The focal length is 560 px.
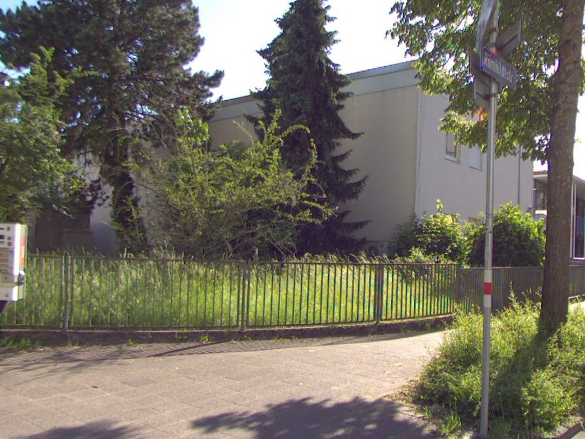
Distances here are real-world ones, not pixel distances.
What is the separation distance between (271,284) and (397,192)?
11.3 m

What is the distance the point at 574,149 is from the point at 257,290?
5933 millimetres

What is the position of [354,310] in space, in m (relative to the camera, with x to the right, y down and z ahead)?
(1.15, 1.60, 10.08)

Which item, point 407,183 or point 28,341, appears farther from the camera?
point 407,183

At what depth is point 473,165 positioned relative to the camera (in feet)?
76.9

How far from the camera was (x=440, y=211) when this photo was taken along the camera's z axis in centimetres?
1801

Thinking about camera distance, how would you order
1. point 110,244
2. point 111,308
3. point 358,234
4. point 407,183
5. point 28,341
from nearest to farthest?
point 28,341, point 111,308, point 407,183, point 358,234, point 110,244

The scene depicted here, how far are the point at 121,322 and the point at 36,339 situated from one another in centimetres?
116

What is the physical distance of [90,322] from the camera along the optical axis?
27.6 feet

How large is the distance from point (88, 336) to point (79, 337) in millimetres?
109

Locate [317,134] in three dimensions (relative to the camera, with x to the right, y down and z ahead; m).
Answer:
(0.83, -2.63, 17.88)

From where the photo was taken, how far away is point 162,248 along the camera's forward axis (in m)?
11.3

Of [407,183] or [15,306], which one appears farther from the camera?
[407,183]

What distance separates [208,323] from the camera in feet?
29.8

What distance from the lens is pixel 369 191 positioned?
840 inches

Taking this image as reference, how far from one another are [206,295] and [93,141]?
1737 cm

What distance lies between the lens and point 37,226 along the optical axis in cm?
3000

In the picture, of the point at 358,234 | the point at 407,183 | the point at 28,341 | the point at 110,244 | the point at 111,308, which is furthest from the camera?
the point at 110,244

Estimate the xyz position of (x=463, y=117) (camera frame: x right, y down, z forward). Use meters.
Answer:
(3.00, -1.71, 9.57)

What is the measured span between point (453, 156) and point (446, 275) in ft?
31.7

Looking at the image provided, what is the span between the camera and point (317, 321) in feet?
31.3

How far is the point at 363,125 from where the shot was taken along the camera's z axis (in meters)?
21.6

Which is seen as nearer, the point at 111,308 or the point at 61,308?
the point at 61,308
